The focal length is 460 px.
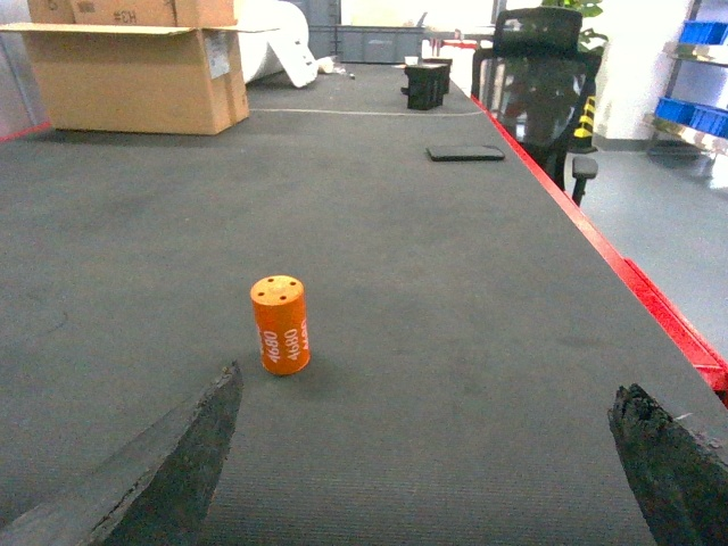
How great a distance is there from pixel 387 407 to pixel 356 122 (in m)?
1.132

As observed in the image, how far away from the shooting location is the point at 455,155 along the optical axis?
3.371 ft

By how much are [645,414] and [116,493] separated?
9.3 centimetres

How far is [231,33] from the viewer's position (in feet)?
4.024

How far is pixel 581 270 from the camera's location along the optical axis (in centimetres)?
60.3

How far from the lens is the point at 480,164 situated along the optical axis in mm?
1009

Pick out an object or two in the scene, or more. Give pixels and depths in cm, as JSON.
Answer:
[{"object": "orange cap", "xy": [281, 324], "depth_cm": 38.4}]

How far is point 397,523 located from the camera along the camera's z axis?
307mm

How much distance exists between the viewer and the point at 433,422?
1.225 ft

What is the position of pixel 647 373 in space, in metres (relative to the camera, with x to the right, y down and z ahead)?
(0.261, 0.085, 0.430)

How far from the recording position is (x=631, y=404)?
3.71 inches

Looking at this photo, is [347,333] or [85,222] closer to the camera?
[347,333]

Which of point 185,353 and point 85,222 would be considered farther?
point 85,222

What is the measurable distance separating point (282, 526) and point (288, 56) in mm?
1941

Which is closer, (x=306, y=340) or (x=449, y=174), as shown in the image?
(x=306, y=340)

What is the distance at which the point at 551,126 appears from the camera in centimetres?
183.4

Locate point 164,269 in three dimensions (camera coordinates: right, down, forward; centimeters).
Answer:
(-26.6, -1.9, 58.5)

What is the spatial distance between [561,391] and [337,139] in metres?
0.933
